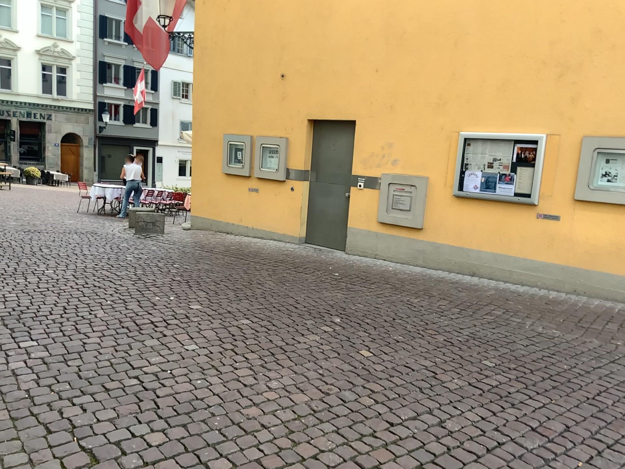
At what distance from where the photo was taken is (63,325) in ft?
12.9

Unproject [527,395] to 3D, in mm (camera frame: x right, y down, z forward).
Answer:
(1383, 1012, 3271)

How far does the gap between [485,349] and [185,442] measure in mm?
2608

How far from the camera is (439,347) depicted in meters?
4.12

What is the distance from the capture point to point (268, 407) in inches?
113

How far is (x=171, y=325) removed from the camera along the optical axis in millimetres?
4117

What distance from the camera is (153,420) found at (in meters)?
2.63

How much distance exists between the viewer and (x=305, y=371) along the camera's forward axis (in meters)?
3.43

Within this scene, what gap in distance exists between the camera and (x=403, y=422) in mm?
2811

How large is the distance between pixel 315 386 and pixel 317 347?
2.31 feet

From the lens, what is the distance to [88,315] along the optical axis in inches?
166

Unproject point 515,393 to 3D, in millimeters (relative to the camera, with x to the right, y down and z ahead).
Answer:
(1316, 1004, 3297)

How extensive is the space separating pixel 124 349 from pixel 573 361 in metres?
3.32

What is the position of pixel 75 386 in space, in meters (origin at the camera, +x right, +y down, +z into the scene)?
(-1.31, 0.85, 2.94)

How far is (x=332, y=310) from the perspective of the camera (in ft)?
16.2
